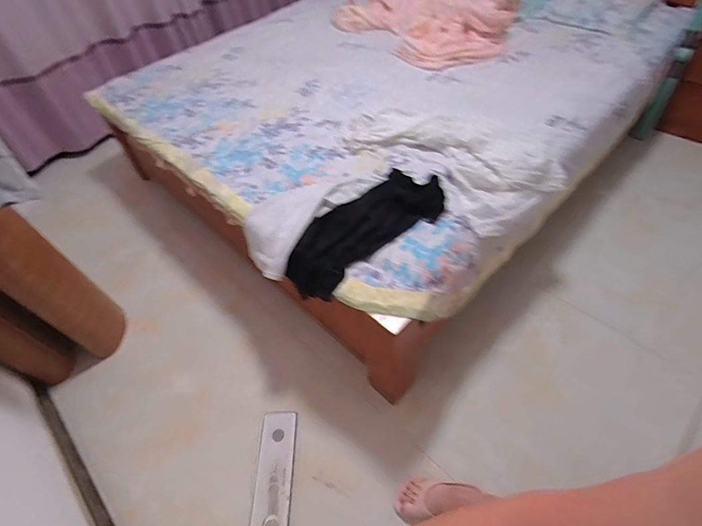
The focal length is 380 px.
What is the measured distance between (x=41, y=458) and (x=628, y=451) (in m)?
1.780

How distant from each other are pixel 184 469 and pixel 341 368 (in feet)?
2.043

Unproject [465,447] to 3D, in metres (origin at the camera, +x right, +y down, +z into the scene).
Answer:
(0.367, 0.590, 1.231)

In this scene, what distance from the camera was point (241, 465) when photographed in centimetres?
130.8

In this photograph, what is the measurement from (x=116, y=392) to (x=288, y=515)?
2.669 feet

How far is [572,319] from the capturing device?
1.468 meters

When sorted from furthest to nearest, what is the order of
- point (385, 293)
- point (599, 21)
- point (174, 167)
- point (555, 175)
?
point (599, 21)
point (174, 167)
point (555, 175)
point (385, 293)

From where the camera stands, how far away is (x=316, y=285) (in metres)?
1.081

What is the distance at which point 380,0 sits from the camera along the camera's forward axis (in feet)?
7.324

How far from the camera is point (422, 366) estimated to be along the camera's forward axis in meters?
1.299

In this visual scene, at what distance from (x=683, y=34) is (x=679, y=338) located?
1304 millimetres

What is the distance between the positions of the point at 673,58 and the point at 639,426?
1.510 meters

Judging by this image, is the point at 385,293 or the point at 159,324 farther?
the point at 159,324

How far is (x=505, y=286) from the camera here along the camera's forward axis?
1.504 m

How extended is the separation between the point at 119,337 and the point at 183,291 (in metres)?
0.297

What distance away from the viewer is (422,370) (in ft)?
4.264

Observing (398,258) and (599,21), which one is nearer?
(398,258)

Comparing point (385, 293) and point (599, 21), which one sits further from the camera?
point (599, 21)

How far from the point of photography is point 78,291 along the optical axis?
140.6 centimetres

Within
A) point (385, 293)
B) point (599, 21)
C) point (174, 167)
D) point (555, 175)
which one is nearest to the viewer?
point (385, 293)

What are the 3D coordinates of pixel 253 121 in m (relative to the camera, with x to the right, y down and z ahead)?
(-0.411, -0.600, 1.626)

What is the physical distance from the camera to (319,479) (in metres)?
1.186

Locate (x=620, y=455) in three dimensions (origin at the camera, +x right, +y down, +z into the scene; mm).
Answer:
(850, 607, 1214)
